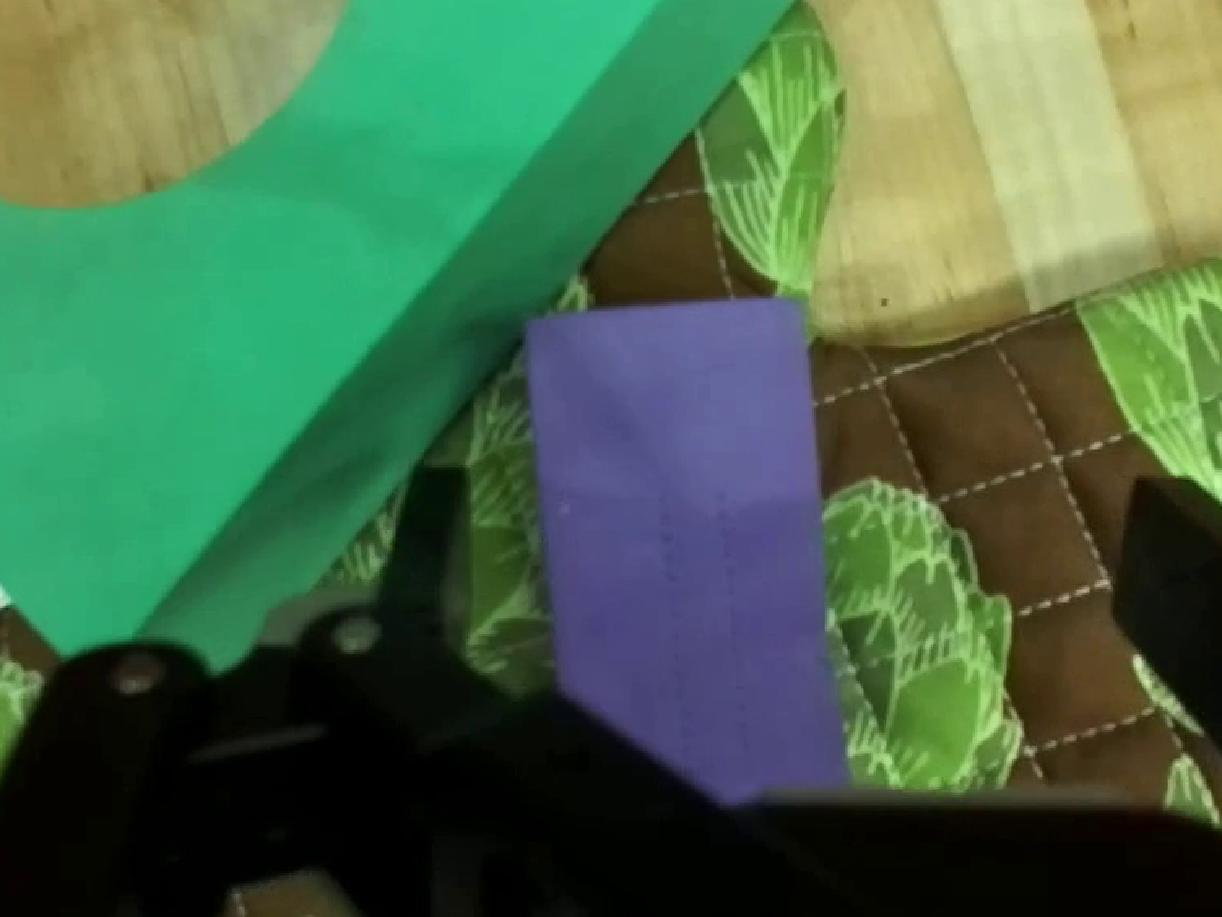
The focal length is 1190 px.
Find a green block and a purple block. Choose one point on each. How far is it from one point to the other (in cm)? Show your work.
Green block: at (150, 376), depth: about 16.3 cm
Purple block: at (670, 384), depth: about 15.8 cm
Offset across the image: about 7.1 cm
Depth offset = 16.3 - 15.8 = 0.5 cm
Straight-line distance = sqrt(offset across the image^2 + depth offset^2) = sqrt(7.1^2 + 0.5^2) = 7.1 cm
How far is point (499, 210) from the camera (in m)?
0.166
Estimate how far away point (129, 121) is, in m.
0.218
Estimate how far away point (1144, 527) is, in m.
0.154
